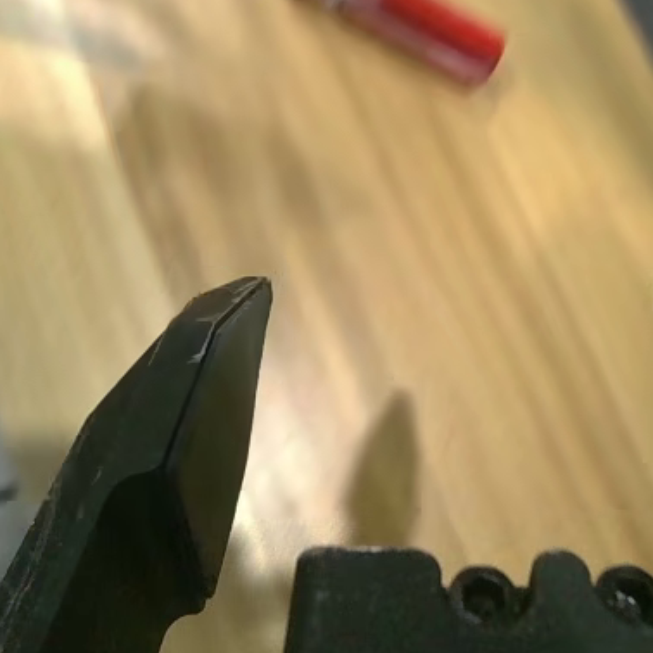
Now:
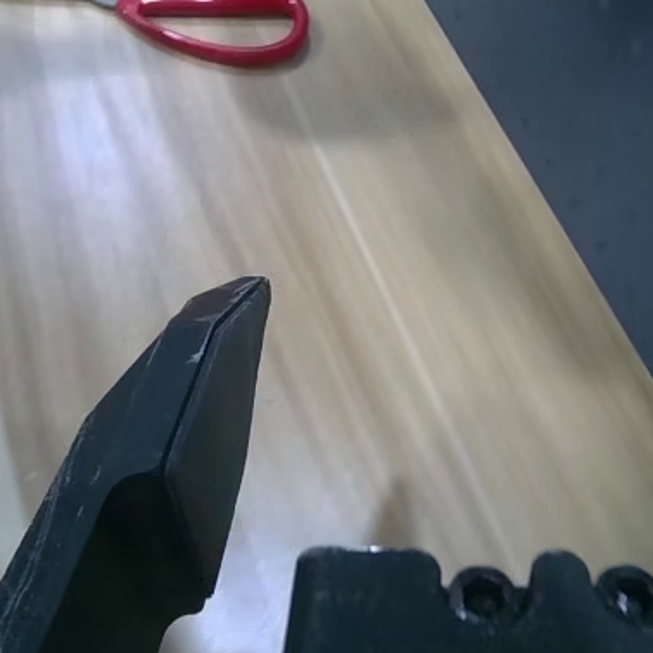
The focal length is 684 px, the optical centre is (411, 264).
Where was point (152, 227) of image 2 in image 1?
[255, 38]
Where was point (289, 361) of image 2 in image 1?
[401, 180]
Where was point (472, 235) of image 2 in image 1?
[567, 61]
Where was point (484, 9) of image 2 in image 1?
out of view
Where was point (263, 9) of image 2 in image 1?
out of view
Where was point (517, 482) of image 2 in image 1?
[614, 301]
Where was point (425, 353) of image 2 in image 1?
[528, 177]
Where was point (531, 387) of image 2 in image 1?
[625, 214]
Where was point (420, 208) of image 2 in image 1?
[516, 30]
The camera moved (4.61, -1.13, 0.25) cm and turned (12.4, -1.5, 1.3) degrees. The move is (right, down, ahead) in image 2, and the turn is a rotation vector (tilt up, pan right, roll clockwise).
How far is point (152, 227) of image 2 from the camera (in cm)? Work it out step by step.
Same point in image 1: (255, 38)
Lens distortion: small
With the camera's turn undone = (255, 38) rotated by (-12.4, 1.5, -1.3) degrees = (277, 197)
Disparity in x = 277 − 152 = 125 px
Pixels from centre = 277 − 411 = -134 px
Depth = (focal length × move right − pixels from centre × move ahead) / disparity = (684 × 4.61 − (-134) × 0.25) / 125 = (3153.24 − (-33.5)) / 125 = 3186.74 / 125 = 25.5 cm
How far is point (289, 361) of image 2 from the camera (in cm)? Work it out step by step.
Same point in image 1: (401, 180)
Lens distortion: small
With the camera's turn undone = (401, 180) rotated by (-12.4, 1.5, -1.3) degrees = (419, 329)
Disparity in x = 419 − 289 = 130 px
Pixels from centre = 419 − 411 = 8 px
Depth = (focal length × move right − pixels from centre × move ahead) / disparity = (684 × 4.61 − 8 × 0.25) / 130 = (3153.24 − 2) / 130 = 3151.24 / 130 = 24.2 cm
